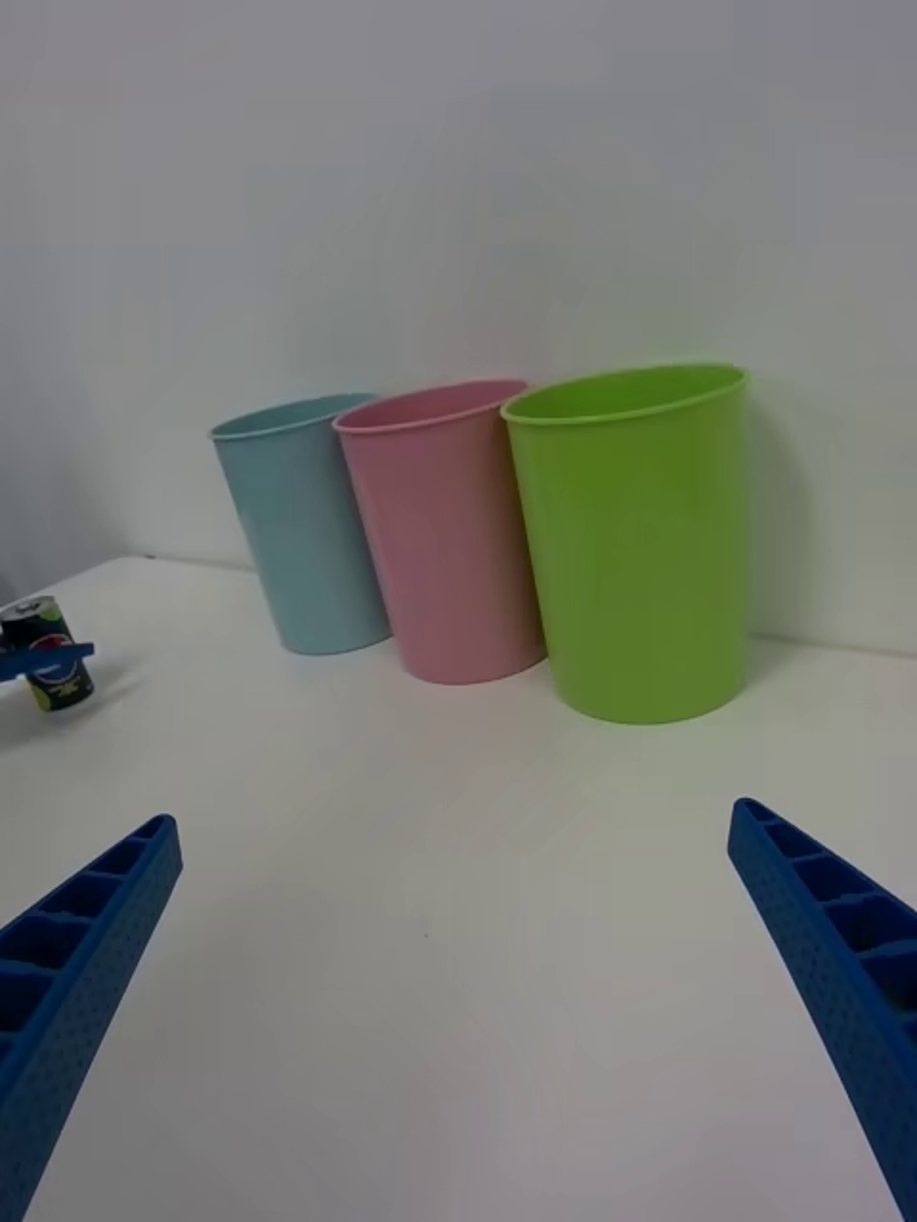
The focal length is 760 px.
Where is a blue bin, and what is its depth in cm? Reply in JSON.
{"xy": [308, 527], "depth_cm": 66.1}
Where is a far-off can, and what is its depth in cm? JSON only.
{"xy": [63, 692], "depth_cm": 72.7}
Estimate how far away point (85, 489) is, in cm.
111.9
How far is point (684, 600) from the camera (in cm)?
48.0
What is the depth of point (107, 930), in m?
0.118
